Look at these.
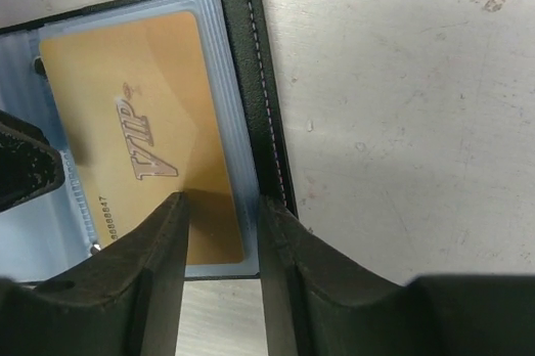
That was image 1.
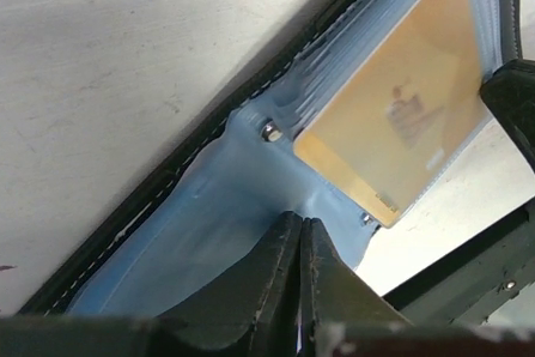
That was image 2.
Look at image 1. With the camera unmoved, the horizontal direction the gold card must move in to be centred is right.
